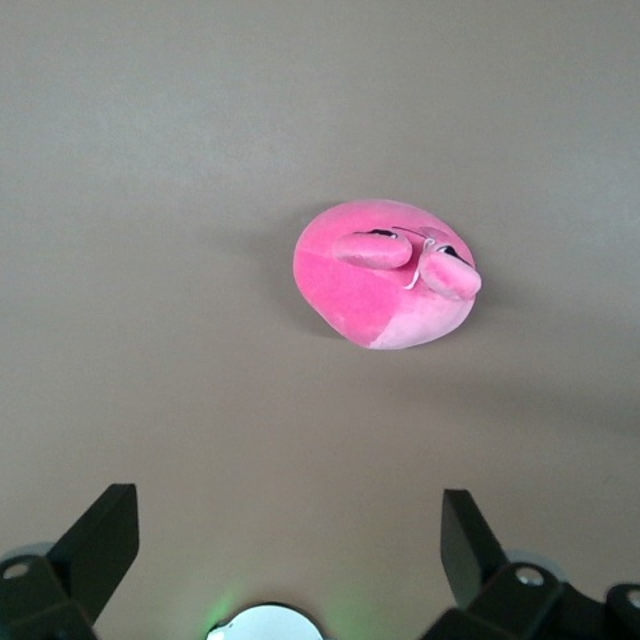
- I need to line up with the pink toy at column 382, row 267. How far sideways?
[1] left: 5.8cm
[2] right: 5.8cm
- 2
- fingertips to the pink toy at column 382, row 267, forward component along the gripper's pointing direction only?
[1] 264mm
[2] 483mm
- 1
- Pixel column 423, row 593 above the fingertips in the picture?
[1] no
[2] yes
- 1
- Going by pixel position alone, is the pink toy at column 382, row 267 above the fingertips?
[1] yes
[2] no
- 1
